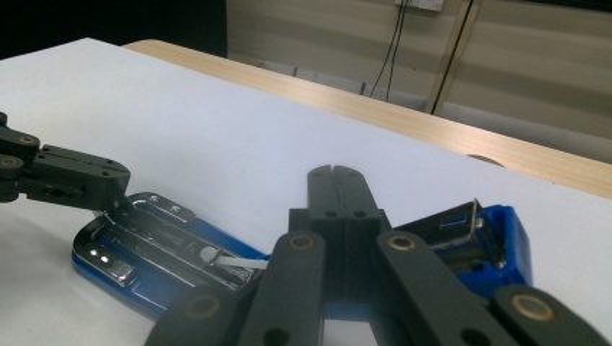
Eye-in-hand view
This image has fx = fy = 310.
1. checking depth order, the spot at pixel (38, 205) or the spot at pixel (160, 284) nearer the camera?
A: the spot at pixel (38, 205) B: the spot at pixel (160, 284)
B
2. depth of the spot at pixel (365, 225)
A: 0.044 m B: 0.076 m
B
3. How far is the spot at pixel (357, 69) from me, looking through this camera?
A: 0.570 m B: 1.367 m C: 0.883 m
B
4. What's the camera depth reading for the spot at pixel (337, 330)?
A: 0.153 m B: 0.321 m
A
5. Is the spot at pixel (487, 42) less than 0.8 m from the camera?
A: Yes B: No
B
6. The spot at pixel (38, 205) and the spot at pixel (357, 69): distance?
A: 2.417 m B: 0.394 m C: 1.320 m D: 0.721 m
C
